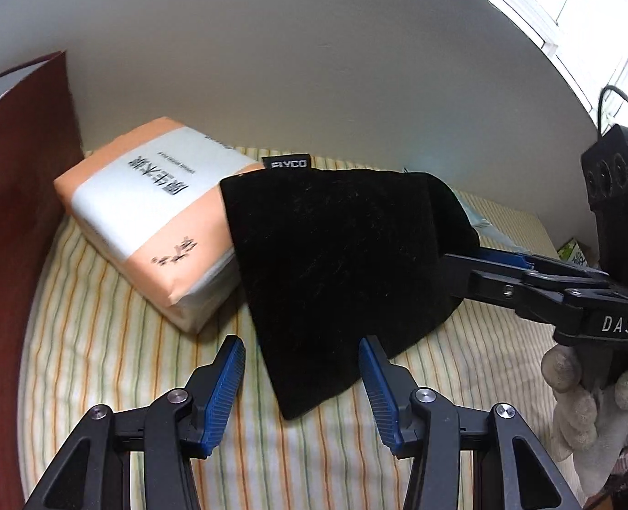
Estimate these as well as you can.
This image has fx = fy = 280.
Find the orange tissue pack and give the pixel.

(152,221)

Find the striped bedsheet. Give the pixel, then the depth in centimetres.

(124,331), 11.2 cm

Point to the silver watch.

silver watch not visible

